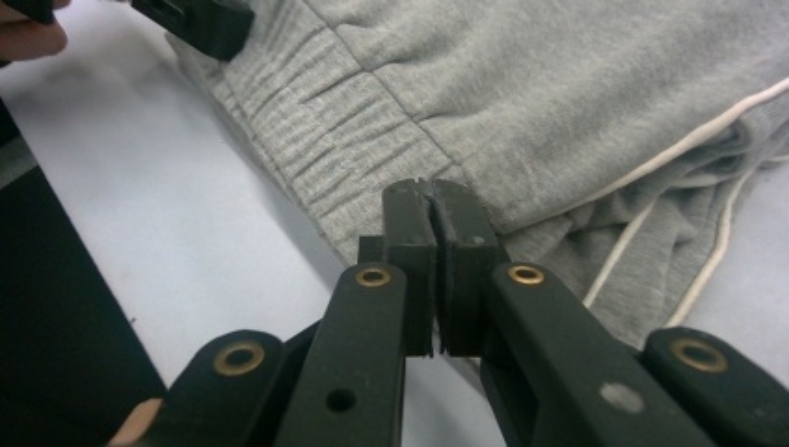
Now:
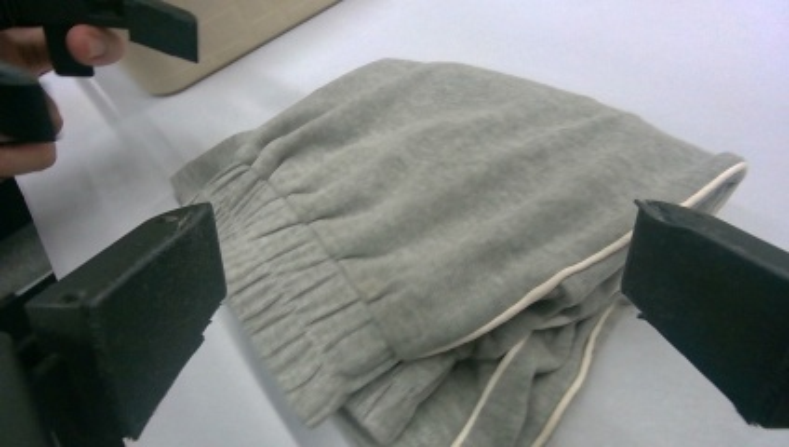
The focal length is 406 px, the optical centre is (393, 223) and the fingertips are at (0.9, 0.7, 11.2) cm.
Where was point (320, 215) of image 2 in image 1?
[391, 58]
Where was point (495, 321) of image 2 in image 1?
[640, 170]
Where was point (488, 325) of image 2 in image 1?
[629, 175]
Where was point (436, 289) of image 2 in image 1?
[555, 138]
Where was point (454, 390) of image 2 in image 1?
[553, 266]
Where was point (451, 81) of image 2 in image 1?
out of view
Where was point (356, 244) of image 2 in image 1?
[443, 98]
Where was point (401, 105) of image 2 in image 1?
out of view
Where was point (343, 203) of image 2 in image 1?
[420, 44]
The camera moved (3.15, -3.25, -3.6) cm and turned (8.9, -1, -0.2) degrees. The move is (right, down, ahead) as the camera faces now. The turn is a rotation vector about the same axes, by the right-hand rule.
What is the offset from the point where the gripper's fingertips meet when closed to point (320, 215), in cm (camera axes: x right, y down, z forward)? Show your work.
In image 1: (391, 58)
Lens distortion: small
Without the rotation = (391, 58) rotated by (-8.9, 1, 0.2) degrees = (398, 128)
Parallax in y = 128 − 215 = -87 px
Pixels from centre = 128 − 223 = -95 px
Depth = (focal length × move down − pixels from centre × move ahead) ÷ parallax = (406 × (-3.25) − (-95) × (-3.6)) ÷ (-87) = (-1319.5 − 342) ÷ (-87) = -1661.5 ÷ (-87) = 19.1 cm
Right of the camera = (x − centre x) × depth ÷ focal length = (320 − 393) × 19.1 ÷ 406 = -3.4 cm
Down from the camera = (y − centre y) × depth ÷ focal length = (215 − 223) × 19.1 ÷ 406 = -0.4 cm
From the fingertips = (right, down, depth) − fingertips = (-3.4, -0.4, 19.1) − (0.9, 0.7, 11.2) = (-4.3, -1.1, 7.9) cm
Between the fingers? no
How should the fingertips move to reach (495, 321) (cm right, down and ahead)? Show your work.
In image 1: (640, 170)
Lens distortion: small
Without the rotation = (640, 170) rotated by (-8.9, 1, 0.2) degrees = (648, 234)
Parallax in x = 648 − 495 = 153 px
Pixels from centre = 648 − 393 = 255 px
Depth = (focal length × move right − pixels from centre × move ahead) ÷ parallax = (406 × 3.15 − 255 × (-3.6)) ÷ 153 = (1278.9 − (-918)) ÷ 153 = 2196.9 ÷ 153 = 14.4 cm
Right of the camera = (x − centre x) × depth ÷ focal length = (495 − 393) × 14.4 ÷ 406 = 3.6 cm
Down from the camera = (y − centre y) × depth ÷ focal length = (321 − 223) × 14.4 ÷ 406 = 3.5 cm
From the fingertips = (right, down, depth) − fingertips = (3.6, 3.5, 14.4) − (0.9, 0.7, 11.2) = (2.7, 2.8, 3.2) cm
Between the fingers? no
